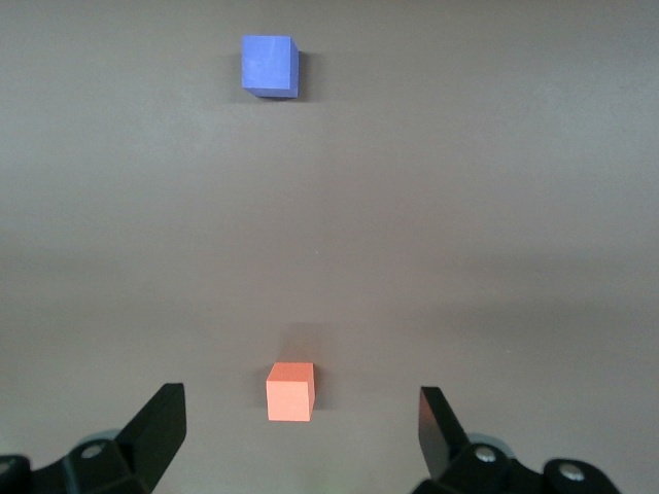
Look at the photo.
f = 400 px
Prompt: What left-right and up-down translation of the end effector aligns it with the purple block at pixel x=270, y=67, leaving depth alone?
Response: 60 mm to the left, then 240 mm up.

Prompt: In this image, how far are the gripper's fingertips from the orange block at pixel x=290, y=391?
Response: 431 mm.

Prompt: What's the camera's distance to the purple block at pixel x=270, y=67?
Response: 478 mm.

